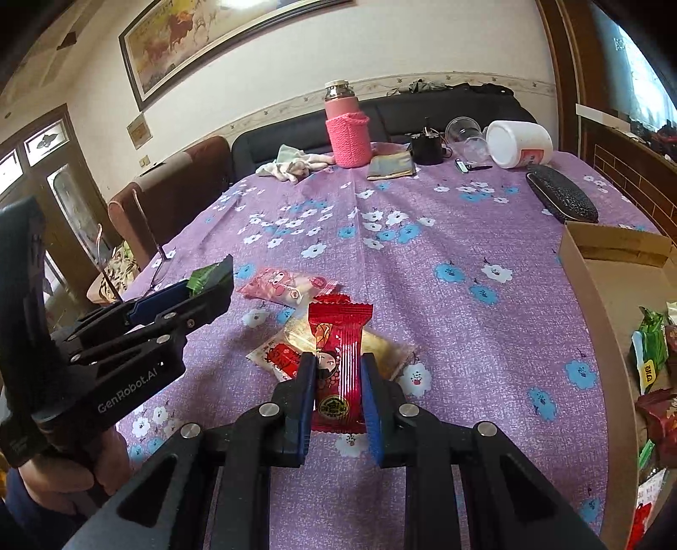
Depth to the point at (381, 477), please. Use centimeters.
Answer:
11.0 centimeters
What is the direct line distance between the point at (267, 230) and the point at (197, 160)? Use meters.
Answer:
1.417 meters
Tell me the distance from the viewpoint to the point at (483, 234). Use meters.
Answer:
0.227 meters
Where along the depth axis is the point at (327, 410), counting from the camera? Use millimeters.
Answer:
105 millimeters
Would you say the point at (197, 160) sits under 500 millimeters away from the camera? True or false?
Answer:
False
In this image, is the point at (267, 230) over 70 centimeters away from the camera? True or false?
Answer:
False
